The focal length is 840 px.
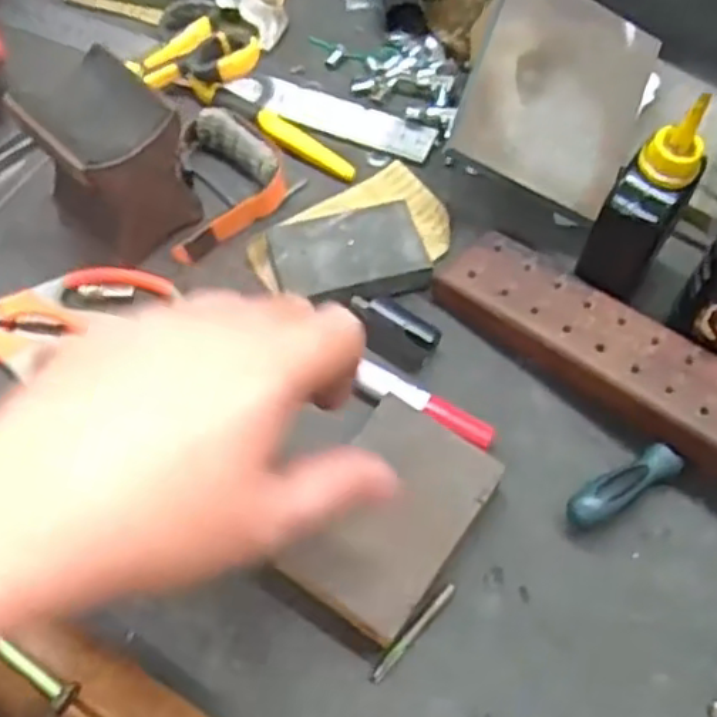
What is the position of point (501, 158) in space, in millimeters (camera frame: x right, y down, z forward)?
(77, -108, 449)

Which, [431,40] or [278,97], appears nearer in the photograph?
[431,40]

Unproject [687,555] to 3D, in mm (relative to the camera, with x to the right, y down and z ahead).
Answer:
(165, 98, 412)

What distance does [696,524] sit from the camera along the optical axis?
16.50 inches

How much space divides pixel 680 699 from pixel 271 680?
0.19 meters

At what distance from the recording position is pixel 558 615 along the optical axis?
1.314ft

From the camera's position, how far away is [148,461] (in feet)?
0.89

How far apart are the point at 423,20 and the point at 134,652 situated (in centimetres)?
42.7

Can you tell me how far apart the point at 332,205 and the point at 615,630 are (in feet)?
0.90

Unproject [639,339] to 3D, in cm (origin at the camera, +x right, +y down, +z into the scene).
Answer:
(14.6, -1.0, 42.8)

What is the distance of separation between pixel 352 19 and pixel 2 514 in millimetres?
438

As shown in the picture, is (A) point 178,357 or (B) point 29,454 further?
(A) point 178,357

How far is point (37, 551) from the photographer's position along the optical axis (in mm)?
254

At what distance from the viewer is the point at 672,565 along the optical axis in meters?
0.41

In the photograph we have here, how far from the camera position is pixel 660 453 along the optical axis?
416 mm

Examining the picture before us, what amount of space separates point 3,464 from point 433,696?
0.22 m

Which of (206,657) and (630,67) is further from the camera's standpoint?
(630,67)

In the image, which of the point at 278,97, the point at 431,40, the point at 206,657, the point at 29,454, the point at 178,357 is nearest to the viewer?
the point at 29,454

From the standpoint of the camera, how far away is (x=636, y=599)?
1.326 feet

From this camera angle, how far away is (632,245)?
0.42 meters

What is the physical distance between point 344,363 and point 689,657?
22.5cm

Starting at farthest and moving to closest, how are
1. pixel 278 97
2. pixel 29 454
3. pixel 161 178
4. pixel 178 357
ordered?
pixel 278 97
pixel 161 178
pixel 178 357
pixel 29 454

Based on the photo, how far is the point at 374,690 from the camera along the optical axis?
0.38m
